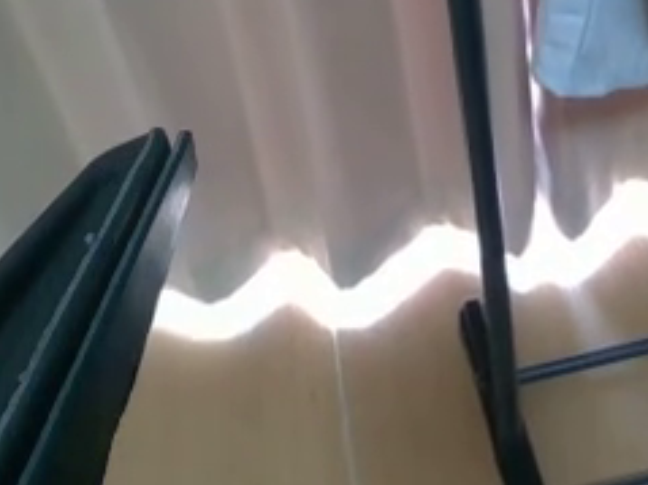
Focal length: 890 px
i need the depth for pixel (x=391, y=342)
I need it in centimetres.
106.2 centimetres.

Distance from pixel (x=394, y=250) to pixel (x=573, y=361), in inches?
9.8 inches.

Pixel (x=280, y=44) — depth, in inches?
34.1 inches.

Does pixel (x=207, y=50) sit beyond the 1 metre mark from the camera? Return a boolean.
False

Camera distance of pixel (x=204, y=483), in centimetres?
99.8 centimetres.

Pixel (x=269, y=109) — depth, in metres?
0.913 metres.

